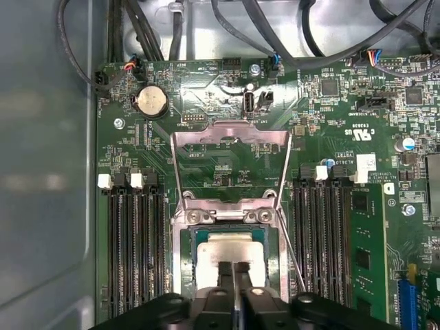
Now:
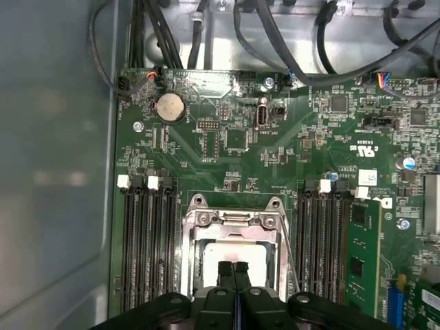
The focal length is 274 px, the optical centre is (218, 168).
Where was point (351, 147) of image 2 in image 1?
[346, 131]
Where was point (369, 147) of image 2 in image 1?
[365, 130]
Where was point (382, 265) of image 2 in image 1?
[390, 255]
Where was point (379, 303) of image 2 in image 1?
[390, 297]
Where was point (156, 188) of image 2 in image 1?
[140, 186]
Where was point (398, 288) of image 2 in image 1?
[408, 280]
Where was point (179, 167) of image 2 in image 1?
[165, 164]
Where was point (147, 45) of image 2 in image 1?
[126, 41]
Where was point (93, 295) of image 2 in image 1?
[77, 309]
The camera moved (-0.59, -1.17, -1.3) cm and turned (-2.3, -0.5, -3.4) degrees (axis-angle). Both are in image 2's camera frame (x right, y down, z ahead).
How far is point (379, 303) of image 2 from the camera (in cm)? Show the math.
In image 1: (390, 297)
Lens distortion: small
Corrected for the turn = (390, 297) rotated by (2.3, 0.5, 3.4) degrees = (383, 294)
Shift in y = 294 - 303 = -9 px, too small to triangulate
Estimated depth ≈ 19.5 cm
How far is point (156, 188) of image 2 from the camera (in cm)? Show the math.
In image 1: (140, 186)
Lens distortion: small
Corrected for the turn = (140, 186) rotated by (2.3, 0.5, 3.4) degrees = (142, 170)
Shift in y = 170 - 188 = -18 px
Pixels from centre = 170 - 168 = 2 px
Depth = (focal length · move down - pixels from centre · move ahead) / shift = (274 · (-1.17) - 2 · (-1.3)) / (-18) = (-320.58 - (-2.6)) / (-18) = -317.98 / (-18) = 17.7 cm
